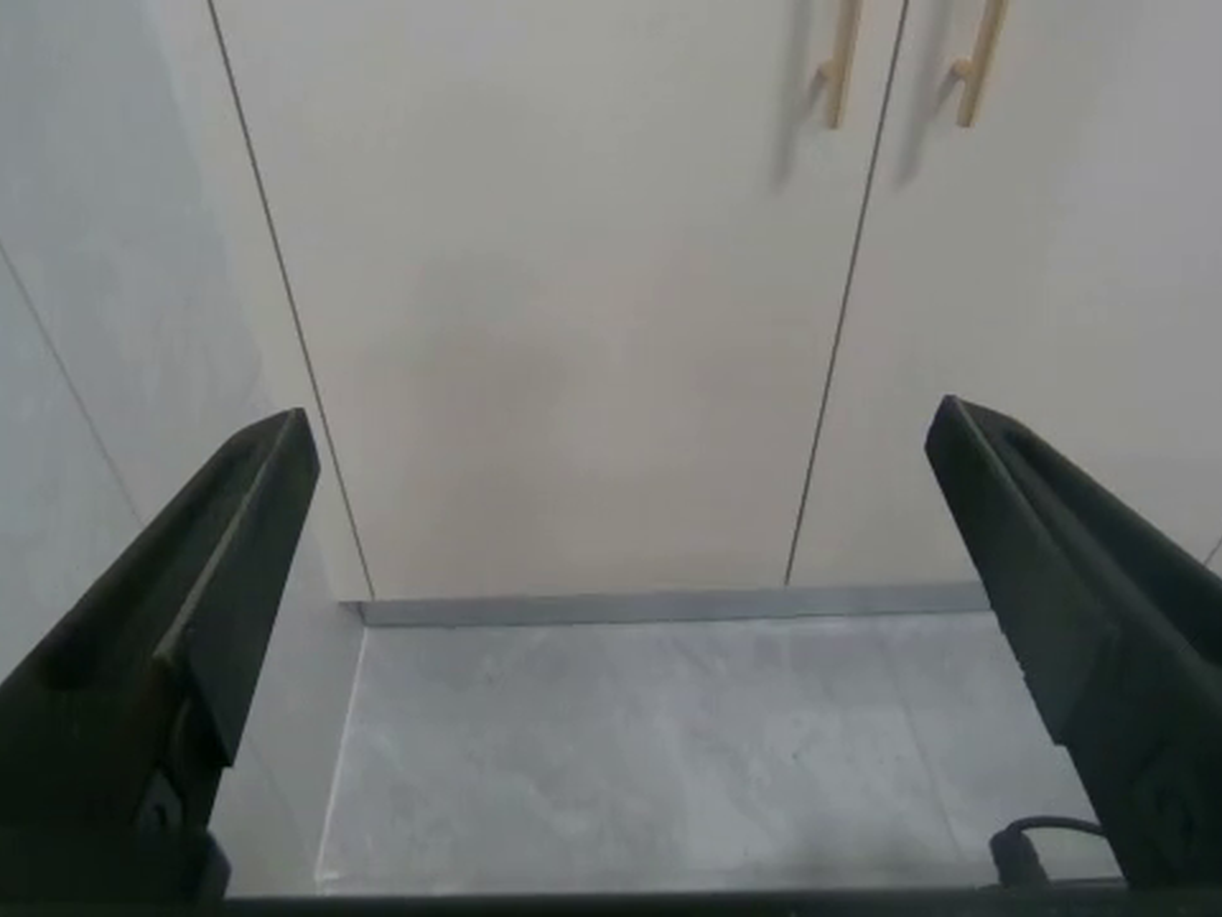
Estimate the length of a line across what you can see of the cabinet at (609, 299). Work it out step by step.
True size ≈ 36.3 cm
Opposite edges: (296, 299), (841, 299)
Size in the image = 841 - 296 = 545 px
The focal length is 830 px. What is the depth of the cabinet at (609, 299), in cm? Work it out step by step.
Depth = focal length × true size / size in the image = 830 × 36.3 / 545 = 55.3 cm
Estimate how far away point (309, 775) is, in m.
0.693
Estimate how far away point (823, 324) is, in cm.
57.3
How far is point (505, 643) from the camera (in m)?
0.838
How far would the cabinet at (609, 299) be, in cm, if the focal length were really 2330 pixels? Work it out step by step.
Depth = focal length × true size / size in the image = 2330 × 36.3 / 545 = 155.2 cm
